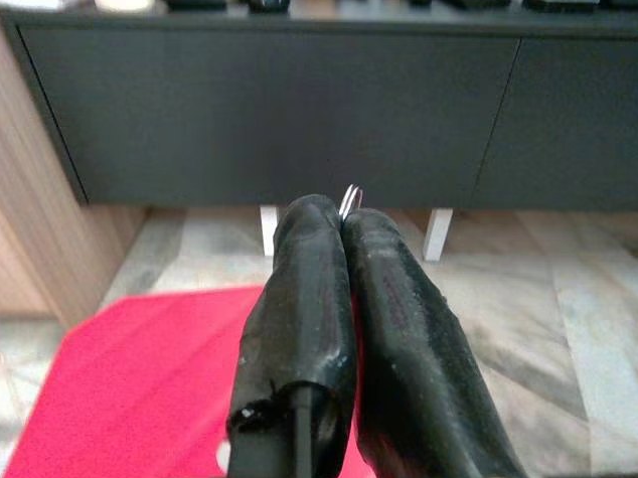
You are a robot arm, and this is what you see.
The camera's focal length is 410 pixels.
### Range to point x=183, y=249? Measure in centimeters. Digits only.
103.6

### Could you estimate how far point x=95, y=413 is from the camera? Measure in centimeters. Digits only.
26.1

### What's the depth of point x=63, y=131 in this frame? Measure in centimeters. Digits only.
69.6

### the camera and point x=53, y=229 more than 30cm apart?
yes

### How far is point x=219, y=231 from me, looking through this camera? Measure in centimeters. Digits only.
109.3

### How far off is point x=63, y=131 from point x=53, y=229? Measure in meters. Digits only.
0.175

